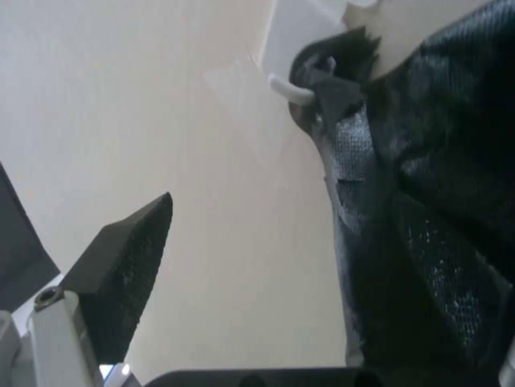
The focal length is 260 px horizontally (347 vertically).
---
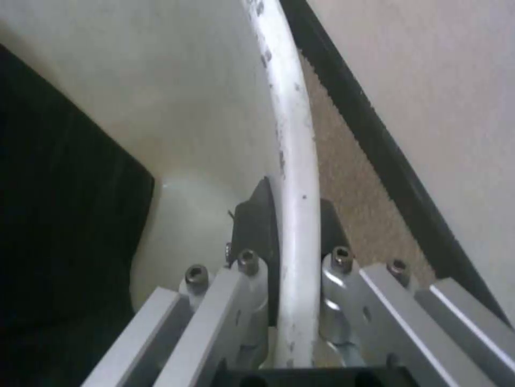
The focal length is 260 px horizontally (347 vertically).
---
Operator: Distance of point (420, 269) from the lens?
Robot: approx. 34.3 centimetres
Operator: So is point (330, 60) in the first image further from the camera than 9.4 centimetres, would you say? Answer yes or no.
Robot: yes
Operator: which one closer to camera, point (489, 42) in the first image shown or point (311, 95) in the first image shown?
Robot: point (489, 42) in the first image shown
